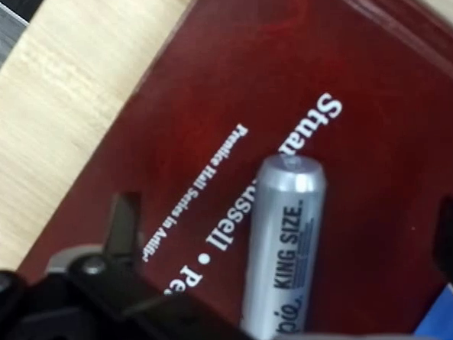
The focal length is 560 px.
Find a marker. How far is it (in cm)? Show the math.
Pixel: (285, 247)
Edge pixels: (249, 244), (316, 252)
Apparent size = √((316 − 249)² + (252 − 244)²) = 67 px
True size ≈ 2.0 cm
Distance = focal length × true size ÷ apparent size = 560 × 2.0 ÷ 67 = 16.7 cm
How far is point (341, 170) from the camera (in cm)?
17.7
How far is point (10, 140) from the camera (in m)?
0.221
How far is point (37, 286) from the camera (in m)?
0.118
